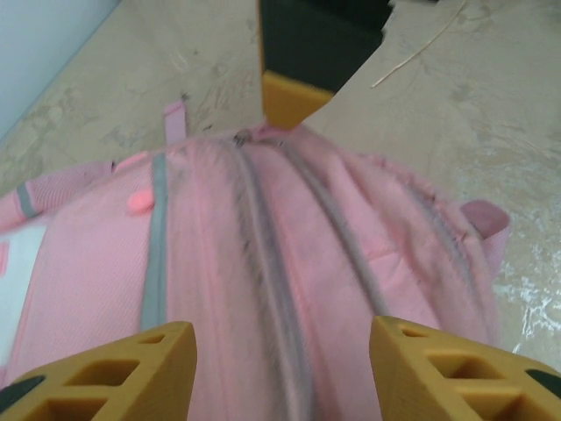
[INFO] the bag @ (289, 236) distance from fingertips: 3 inches.
